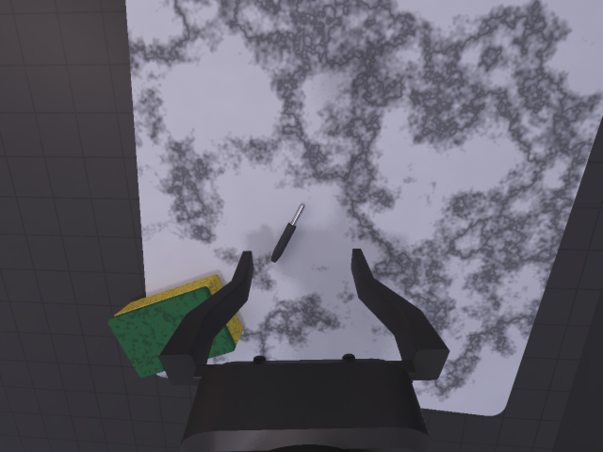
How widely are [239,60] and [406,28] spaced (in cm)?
11.0

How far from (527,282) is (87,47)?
365 mm

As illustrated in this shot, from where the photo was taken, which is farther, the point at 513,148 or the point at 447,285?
the point at 447,285

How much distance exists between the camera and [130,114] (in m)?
0.20

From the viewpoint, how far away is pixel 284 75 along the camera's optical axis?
18.9 centimetres

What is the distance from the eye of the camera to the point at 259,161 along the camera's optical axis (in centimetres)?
20.5

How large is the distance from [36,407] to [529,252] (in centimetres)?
47.3

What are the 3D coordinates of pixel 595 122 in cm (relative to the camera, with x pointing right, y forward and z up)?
(19.5, 18.4, 6.8)

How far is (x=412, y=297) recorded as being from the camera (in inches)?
8.81

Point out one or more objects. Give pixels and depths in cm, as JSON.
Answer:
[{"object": "sponge", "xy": [161, 319], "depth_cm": 21.0}, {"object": "plug", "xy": [286, 235], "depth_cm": 21.0}]

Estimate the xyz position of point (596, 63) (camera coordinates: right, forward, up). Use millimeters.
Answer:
(187, 176, 103)

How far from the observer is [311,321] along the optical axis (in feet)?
0.77

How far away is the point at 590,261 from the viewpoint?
20.8 cm

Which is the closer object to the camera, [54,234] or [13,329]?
[54,234]

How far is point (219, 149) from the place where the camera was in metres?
0.20

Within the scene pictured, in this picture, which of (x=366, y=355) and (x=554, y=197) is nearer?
(x=554, y=197)

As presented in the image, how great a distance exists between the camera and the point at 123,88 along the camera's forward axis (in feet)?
0.65
